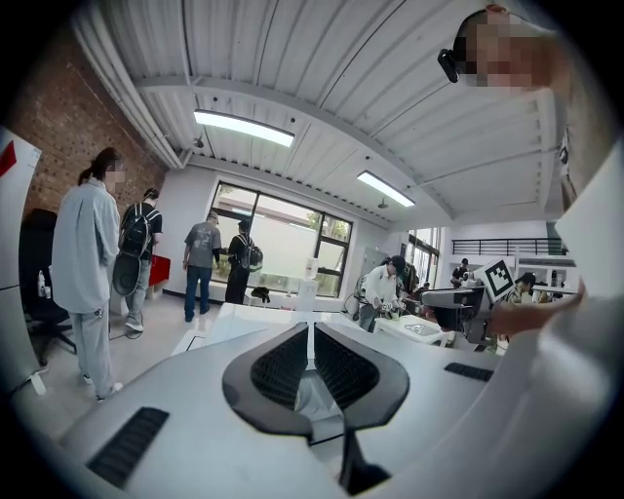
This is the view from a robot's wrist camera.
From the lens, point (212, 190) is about 2.58 m away.
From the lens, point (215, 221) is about 2.02 m away.
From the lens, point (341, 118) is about 1.35 m away.
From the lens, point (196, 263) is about 1.77 m away.
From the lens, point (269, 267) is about 3.35 m away.
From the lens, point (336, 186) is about 2.97 m away.
